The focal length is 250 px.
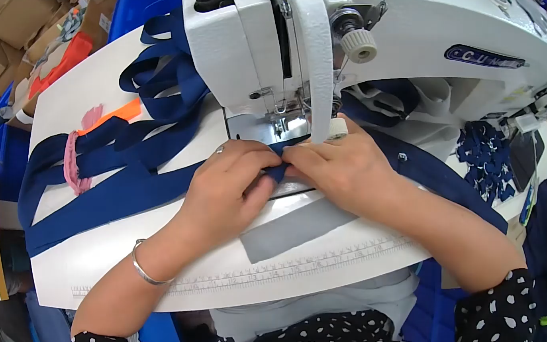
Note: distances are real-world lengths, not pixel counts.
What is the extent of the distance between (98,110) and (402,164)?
1.588ft

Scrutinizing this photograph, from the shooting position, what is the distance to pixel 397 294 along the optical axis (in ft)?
1.183

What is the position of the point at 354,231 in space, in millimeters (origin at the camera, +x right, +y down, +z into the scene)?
(95, 69, 269)

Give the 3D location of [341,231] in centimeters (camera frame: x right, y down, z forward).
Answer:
(7.9, 6.8, 27.0)

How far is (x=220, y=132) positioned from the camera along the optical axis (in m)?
0.314

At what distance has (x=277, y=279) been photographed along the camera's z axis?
0.873ft

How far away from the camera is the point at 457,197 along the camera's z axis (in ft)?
0.790

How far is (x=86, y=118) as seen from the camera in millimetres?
348

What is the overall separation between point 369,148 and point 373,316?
1.155 feet

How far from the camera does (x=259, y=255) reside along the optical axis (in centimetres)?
27.4

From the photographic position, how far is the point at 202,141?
31.3 centimetres

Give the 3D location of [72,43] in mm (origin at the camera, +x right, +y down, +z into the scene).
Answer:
(-659, -466, 536)

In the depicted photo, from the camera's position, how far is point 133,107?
338 millimetres

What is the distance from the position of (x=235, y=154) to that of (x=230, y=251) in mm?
125

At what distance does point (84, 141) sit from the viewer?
11.60 inches
